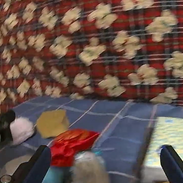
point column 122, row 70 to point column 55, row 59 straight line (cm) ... 22
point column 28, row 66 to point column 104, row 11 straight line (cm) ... 39
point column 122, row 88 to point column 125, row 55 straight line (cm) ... 10
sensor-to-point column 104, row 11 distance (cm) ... 38
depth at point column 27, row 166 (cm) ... 8
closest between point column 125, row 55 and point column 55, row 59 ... point column 125, row 55
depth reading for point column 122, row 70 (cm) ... 42
